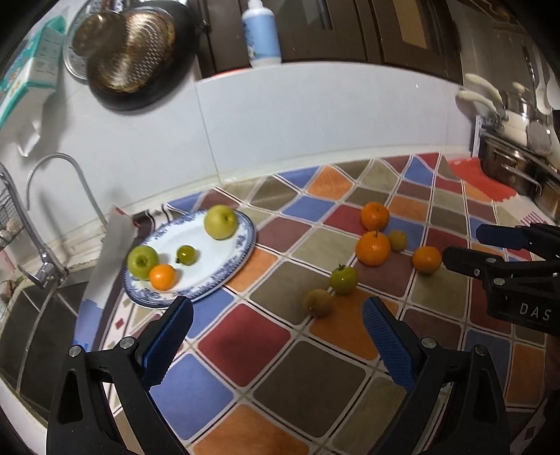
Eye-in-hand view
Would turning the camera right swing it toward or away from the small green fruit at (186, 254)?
Away from
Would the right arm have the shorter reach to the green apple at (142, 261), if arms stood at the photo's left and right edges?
No
